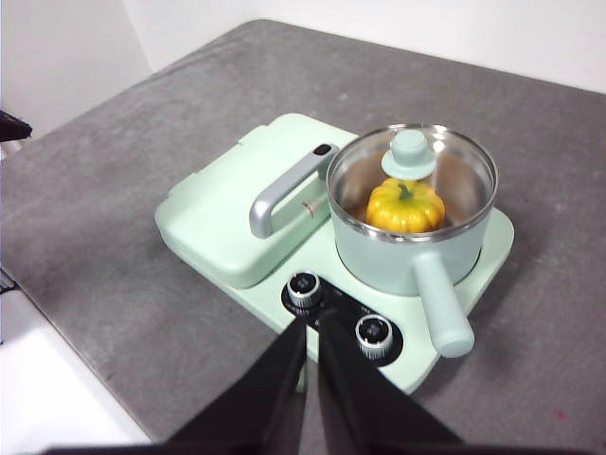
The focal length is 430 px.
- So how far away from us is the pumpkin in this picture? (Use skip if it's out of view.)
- 433mm.
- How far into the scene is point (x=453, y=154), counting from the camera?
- 423mm.
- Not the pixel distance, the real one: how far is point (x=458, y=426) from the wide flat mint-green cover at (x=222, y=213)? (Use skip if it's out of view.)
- 319mm.
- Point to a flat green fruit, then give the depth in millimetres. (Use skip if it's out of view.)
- skip
